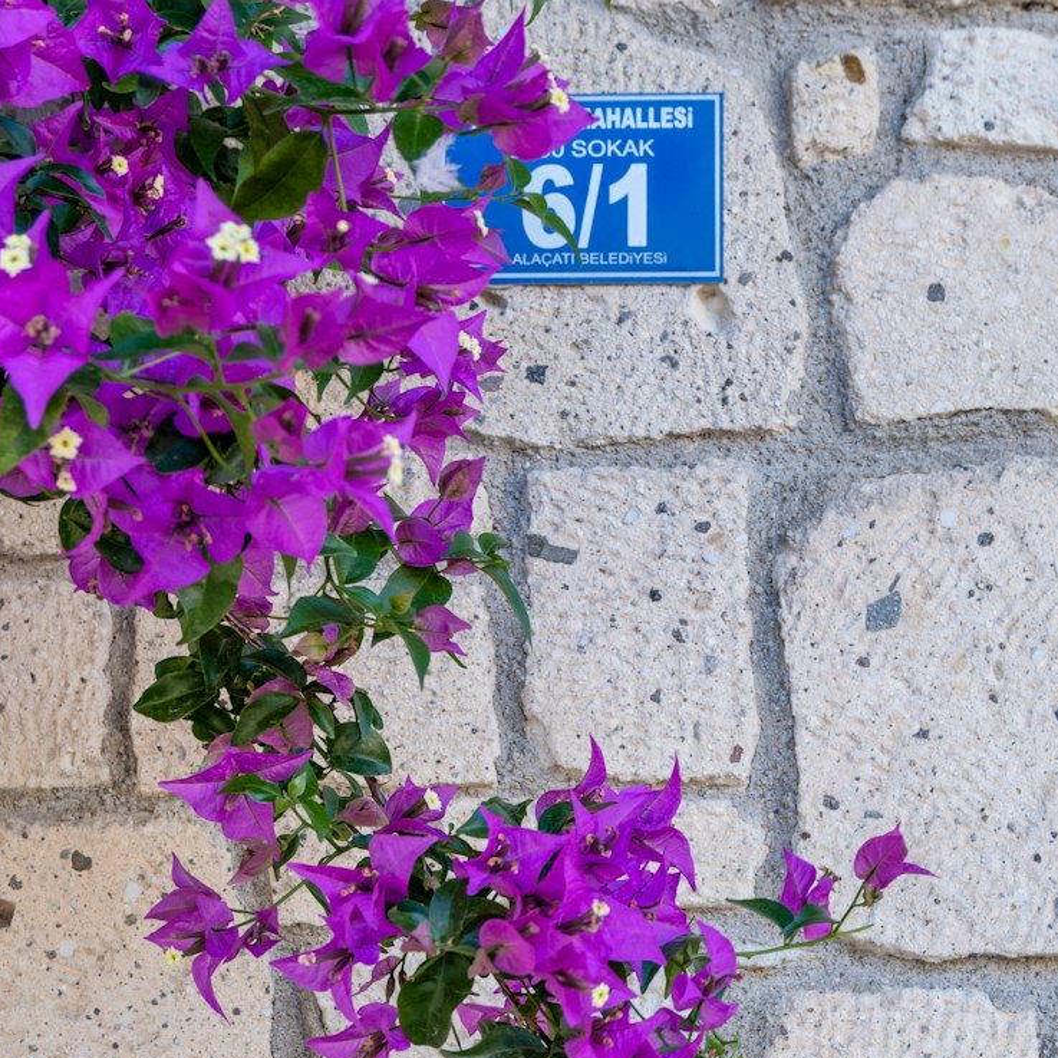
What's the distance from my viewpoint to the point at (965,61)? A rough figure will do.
6 feet
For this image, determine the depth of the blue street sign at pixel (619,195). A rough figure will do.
6 feet
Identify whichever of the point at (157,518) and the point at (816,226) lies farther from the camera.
The point at (816,226)
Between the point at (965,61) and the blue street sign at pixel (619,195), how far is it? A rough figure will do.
1 foot
